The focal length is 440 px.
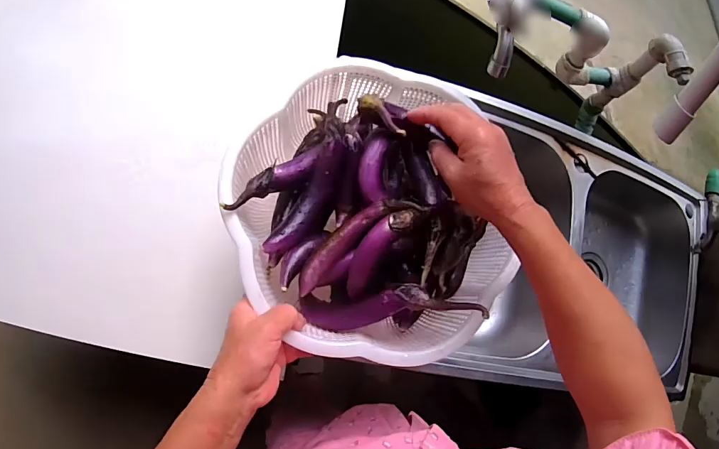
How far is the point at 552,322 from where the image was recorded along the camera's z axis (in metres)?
0.326

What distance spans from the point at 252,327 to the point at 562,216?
21.52 inches

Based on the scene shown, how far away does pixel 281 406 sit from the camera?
910mm

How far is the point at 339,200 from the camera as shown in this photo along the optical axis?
16.74 inches

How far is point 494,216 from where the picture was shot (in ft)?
1.109

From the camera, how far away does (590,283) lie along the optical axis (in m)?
0.304

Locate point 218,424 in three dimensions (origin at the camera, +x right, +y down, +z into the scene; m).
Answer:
(-0.108, 0.155, 0.303)

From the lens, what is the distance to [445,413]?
1047 millimetres

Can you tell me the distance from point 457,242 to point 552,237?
93mm

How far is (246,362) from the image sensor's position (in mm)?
312

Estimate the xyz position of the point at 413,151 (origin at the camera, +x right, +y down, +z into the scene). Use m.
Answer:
(0.054, -0.072, 0.425)

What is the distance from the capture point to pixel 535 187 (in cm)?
67.3

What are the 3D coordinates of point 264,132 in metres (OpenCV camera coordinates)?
(-0.088, -0.089, 0.406)

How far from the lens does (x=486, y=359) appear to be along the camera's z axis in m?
0.609
